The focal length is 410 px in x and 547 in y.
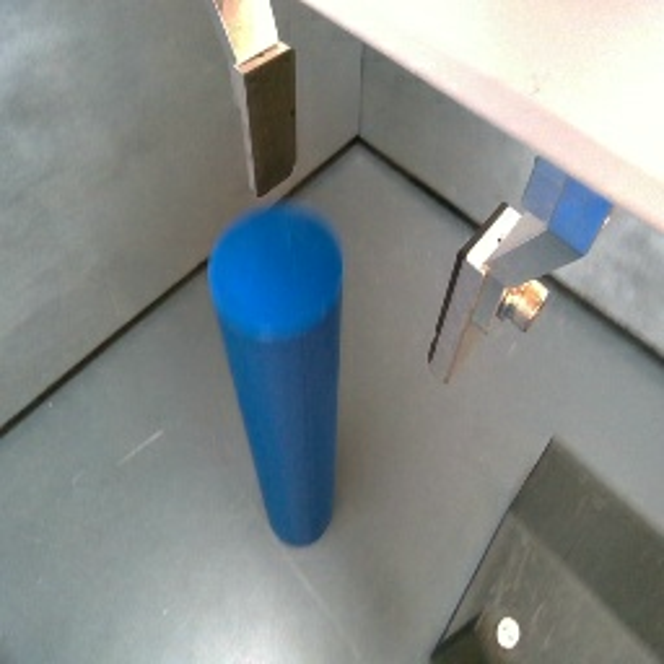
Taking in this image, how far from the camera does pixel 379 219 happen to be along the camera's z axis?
353 millimetres

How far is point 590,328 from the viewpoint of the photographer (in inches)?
11.74

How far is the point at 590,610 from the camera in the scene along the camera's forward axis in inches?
8.09

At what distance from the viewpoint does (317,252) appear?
0.450 ft

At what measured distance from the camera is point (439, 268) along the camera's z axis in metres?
0.33

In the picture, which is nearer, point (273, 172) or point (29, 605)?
point (273, 172)

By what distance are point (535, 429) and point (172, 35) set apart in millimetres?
328

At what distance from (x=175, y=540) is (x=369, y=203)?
0.25 meters

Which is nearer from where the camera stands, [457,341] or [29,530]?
[457,341]

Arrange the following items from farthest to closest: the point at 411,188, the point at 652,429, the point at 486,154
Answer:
the point at 411,188 → the point at 486,154 → the point at 652,429

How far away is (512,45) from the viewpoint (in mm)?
65

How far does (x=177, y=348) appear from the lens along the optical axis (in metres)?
0.29

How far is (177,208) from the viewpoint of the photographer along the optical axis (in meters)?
0.30

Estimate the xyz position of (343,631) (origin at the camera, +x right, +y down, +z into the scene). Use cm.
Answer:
(1.0, 11.4, 20.7)

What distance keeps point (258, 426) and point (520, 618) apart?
0.515 feet

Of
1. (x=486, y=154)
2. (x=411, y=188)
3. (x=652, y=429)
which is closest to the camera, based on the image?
(x=652, y=429)

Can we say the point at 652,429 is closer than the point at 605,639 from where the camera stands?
No

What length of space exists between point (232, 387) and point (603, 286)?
0.27m

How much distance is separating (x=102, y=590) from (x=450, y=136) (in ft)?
1.15

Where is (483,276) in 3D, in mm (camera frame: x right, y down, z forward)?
(44, -12, 112)

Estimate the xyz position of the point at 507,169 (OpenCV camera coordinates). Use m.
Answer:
(0.148, -0.101, 0.328)

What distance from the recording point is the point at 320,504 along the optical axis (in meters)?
0.20

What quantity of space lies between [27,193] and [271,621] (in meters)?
0.24
